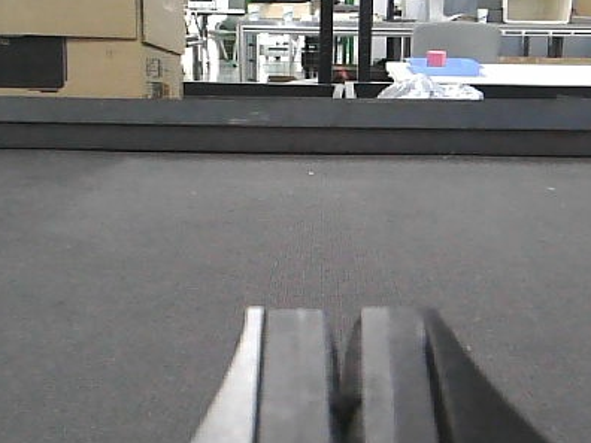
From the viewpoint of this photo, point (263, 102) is 1.091 m away.
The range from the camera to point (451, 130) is 1.053 m.
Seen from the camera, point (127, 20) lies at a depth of 1.031 m.
